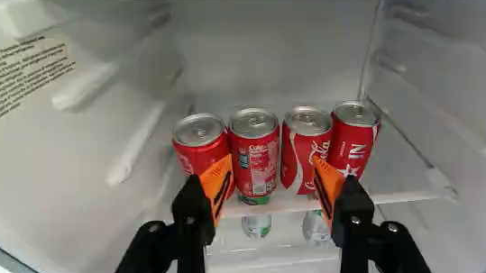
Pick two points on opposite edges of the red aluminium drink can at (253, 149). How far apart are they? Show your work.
Actual size ≈ 12.1 cm
Opposite edges: (253, 108), (253, 204)
Size in pixels = 204 − 108 = 96 px
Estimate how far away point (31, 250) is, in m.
0.13
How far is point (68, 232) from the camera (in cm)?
15.3
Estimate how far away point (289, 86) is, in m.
0.46
